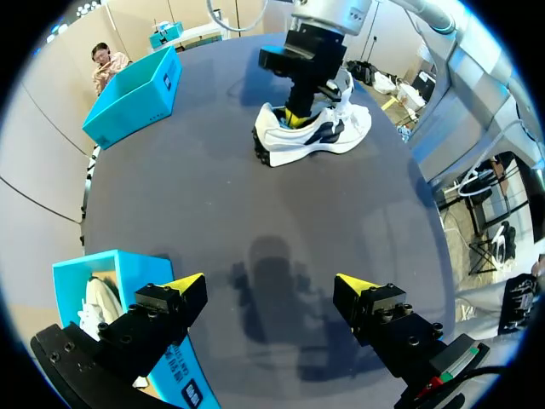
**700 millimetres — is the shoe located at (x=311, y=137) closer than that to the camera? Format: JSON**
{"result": true}

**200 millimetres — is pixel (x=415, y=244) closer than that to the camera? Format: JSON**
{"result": false}

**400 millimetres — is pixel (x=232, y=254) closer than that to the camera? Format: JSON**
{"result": true}

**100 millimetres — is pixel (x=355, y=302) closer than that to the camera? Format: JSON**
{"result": true}

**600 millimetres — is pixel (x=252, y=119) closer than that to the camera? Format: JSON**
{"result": true}

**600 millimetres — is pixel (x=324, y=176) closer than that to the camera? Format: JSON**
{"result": true}

